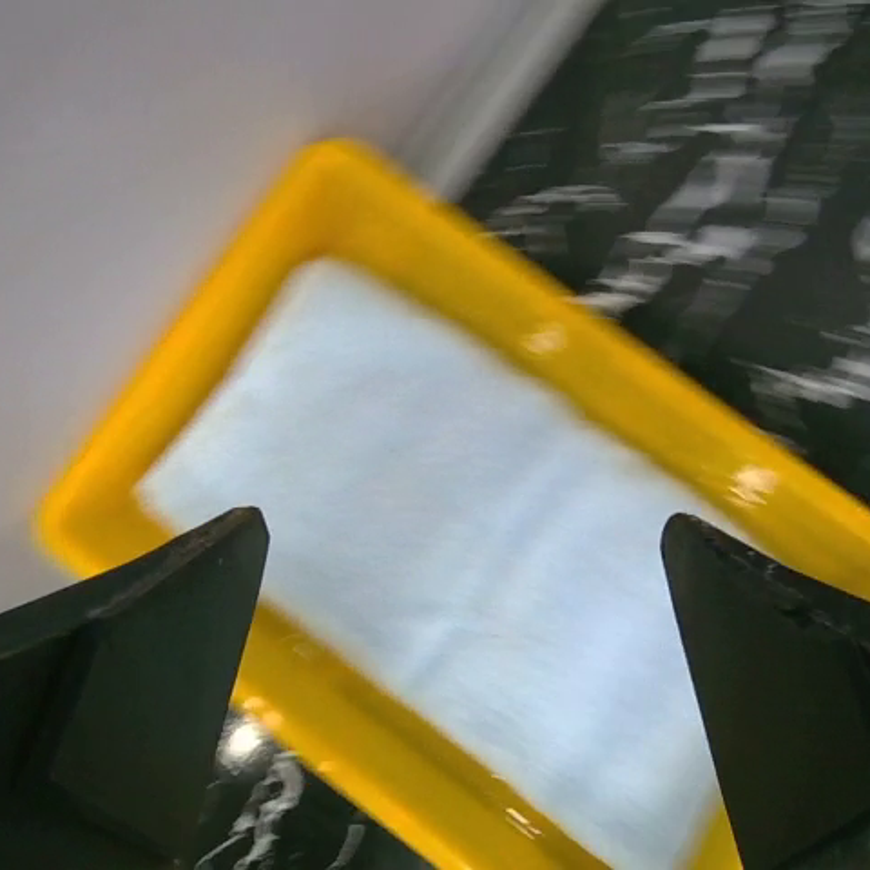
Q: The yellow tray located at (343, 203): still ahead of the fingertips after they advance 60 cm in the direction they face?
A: No
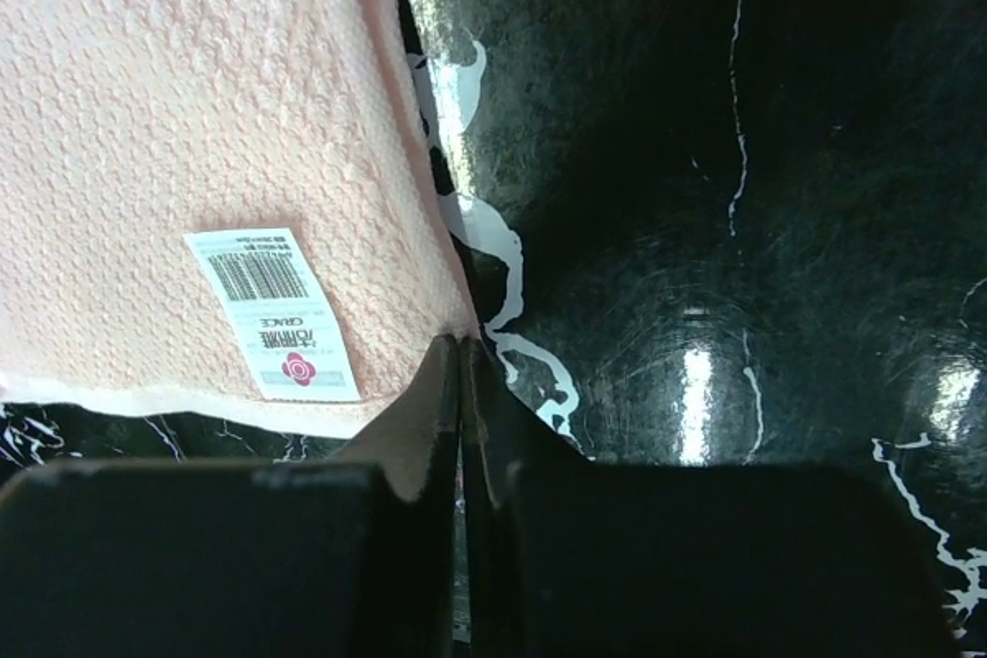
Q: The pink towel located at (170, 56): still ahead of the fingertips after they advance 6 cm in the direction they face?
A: No
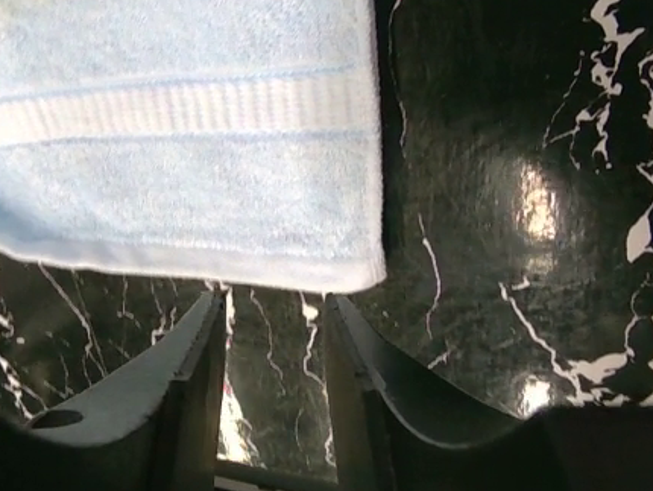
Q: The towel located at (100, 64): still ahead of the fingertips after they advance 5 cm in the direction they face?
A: Yes
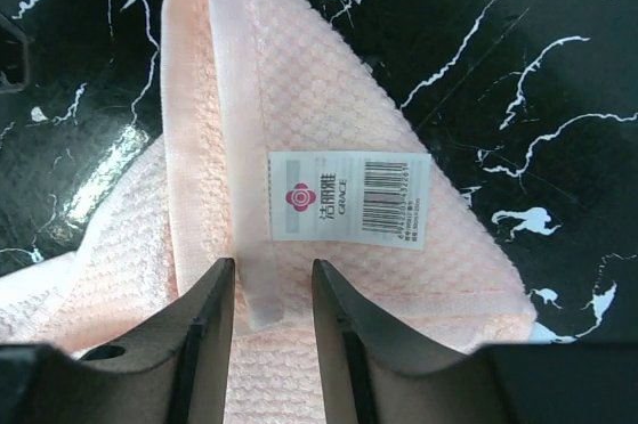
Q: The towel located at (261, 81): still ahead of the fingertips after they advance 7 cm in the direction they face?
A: No
